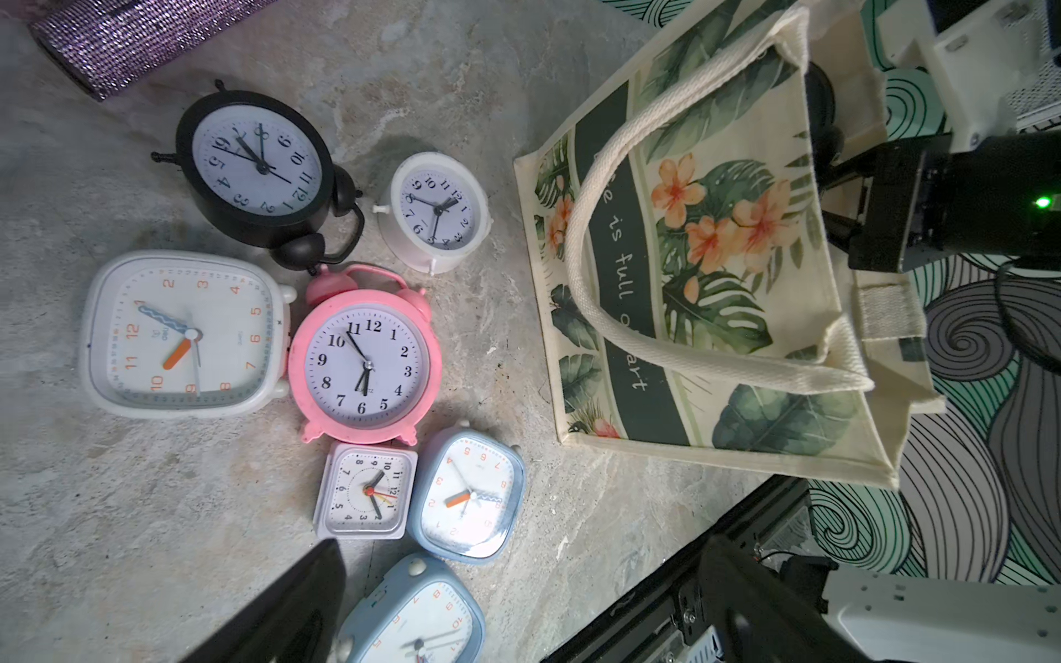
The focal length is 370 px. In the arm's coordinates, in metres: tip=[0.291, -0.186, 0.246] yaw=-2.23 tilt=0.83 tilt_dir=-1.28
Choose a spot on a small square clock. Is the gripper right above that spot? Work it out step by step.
Small square clock: pixel (365, 490)
Going straight down, the gripper lands at: (367, 456)
Error right in the image: about 0.000 m
Error up in the image: about -0.023 m
Image right, in the arm's axes = (cos(yaw), sin(yaw)) = (cos(-2.23), sin(-2.23)) = (-0.612, -0.790)
Image up, in the arm's axes = (-sin(yaw), cos(yaw)) = (0.790, -0.612)
Move = error right * image right + error up * image up = 0.000 * (-0.612, -0.790) + (-0.023) * (0.790, -0.612) = (-0.018, 0.014) m
New position = tip + move = (0.291, -0.186) + (-0.018, 0.014) = (0.273, -0.172) m
Distance to move = sqrt((-0.018)^2 + 0.014^2) = 0.023 m
Lined up (within 0.02 m)? 0.023 >= 0.02, so no
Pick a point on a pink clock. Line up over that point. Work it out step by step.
Pink clock: pixel (365, 362)
Going straight down, the gripper lands at: (367, 456)
Error right in the image: about -0.007 m
Error up in the image: about 0.064 m
Image right, in the arm's axes = (cos(yaw), sin(yaw)) = (cos(-2.23), sin(-2.23)) = (-0.612, -0.790)
Image up, in the arm's axes = (-sin(yaw), cos(yaw)) = (0.790, -0.612)
Move = error right * image right + error up * image up = -0.007 * (-0.612, -0.790) + 0.064 * (0.790, -0.612) = (0.055, -0.034) m
New position = tip + move = (0.291, -0.186) + (0.055, -0.034) = (0.346, -0.220) m
Distance to move = sqrt(0.055^2 + (-0.034)^2) = 0.065 m
Lined up to begin with (within 0.02 m)? 0.065 >= 0.02, so no
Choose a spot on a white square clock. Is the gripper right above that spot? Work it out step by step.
White square clock: pixel (178, 333)
Going straight down, the gripper lands at: (367, 456)
Error right in the image: about -0.112 m
Error up in the image: about 0.075 m
Image right, in the arm's axes = (cos(yaw), sin(yaw)) = (cos(-2.23), sin(-2.23)) = (-0.612, -0.790)
Image up, in the arm's axes = (-sin(yaw), cos(yaw)) = (0.790, -0.612)
Move = error right * image right + error up * image up = -0.112 * (-0.612, -0.790) + 0.075 * (0.790, -0.612) = (0.128, 0.043) m
New position = tip + move = (0.291, -0.186) + (0.128, 0.043) = (0.419, -0.143) m
Distance to move = sqrt(0.128^2 + 0.043^2) = 0.135 m
Lined up (within 0.02 m)? 0.135 >= 0.02, so no
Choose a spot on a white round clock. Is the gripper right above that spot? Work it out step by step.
White round clock: pixel (437, 211)
Going straight down, the gripper lands at: (367, 456)
Error right in the image: about 0.042 m
Error up in the image: about 0.188 m
Image right, in the arm's axes = (cos(yaw), sin(yaw)) = (cos(-2.23), sin(-2.23)) = (-0.612, -0.790)
Image up, in the arm's axes = (-sin(yaw), cos(yaw)) = (0.790, -0.612)
Move = error right * image right + error up * image up = 0.042 * (-0.612, -0.790) + 0.188 * (0.790, -0.612) = (0.123, -0.148) m
New position = tip + move = (0.291, -0.186) + (0.123, -0.148) = (0.414, -0.334) m
Distance to move = sqrt(0.123^2 + (-0.148)^2) = 0.192 m
Lined up (within 0.02 m)? 0.192 >= 0.02, so no
